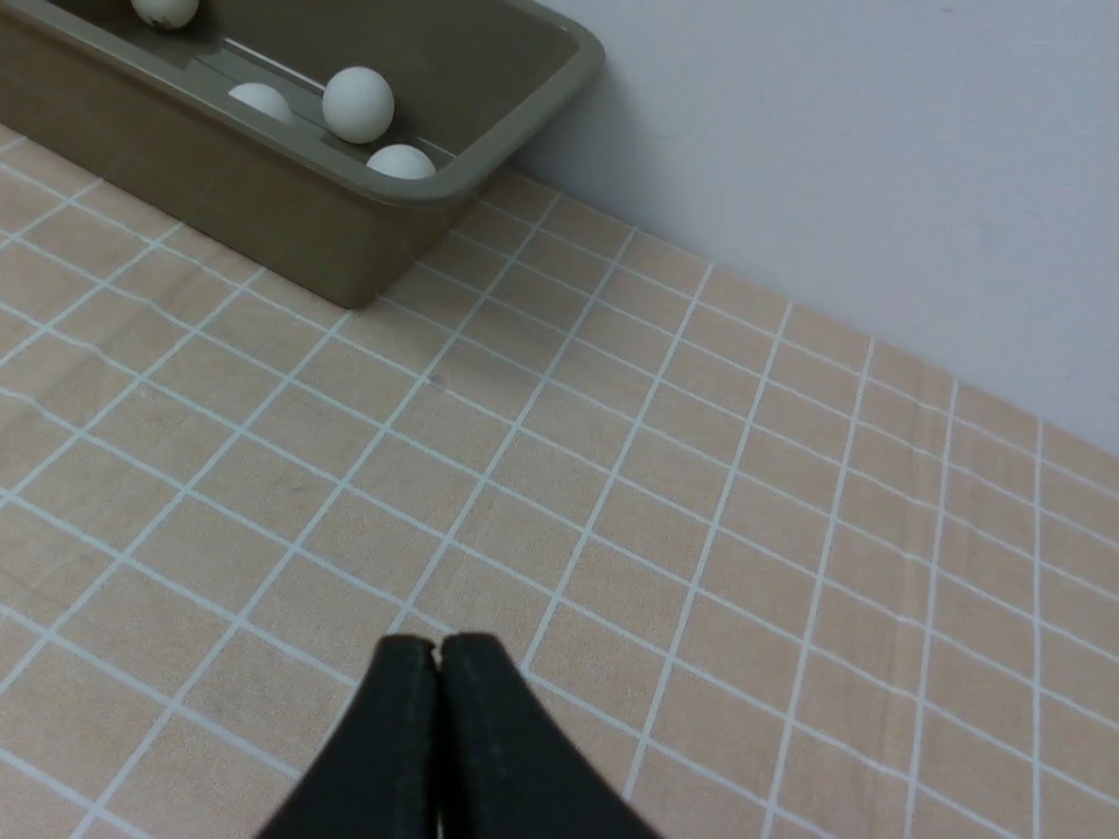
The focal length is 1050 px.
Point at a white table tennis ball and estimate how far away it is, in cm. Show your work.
Position in the image: (357, 94)
Endpoints: (357, 67), (357, 143)
Apparent size = 143 - 67 = 76 px
Actual size ~ 4.1 cm
Distance = focal length * actual size / apparent size = 1050 * 4.1 / 76 = 56.6 cm
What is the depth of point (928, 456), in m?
0.53
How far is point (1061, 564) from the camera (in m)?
0.50
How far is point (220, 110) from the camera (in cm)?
42.9
